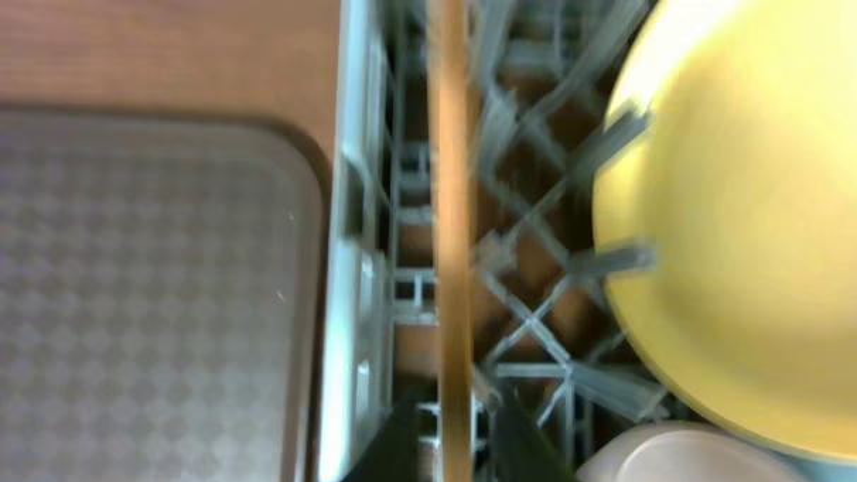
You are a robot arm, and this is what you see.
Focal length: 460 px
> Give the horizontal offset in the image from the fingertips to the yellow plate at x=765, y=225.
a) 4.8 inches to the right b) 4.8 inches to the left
a
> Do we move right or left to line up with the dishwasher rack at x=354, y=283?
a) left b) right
a
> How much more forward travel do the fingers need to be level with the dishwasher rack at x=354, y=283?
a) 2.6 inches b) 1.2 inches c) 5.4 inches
a
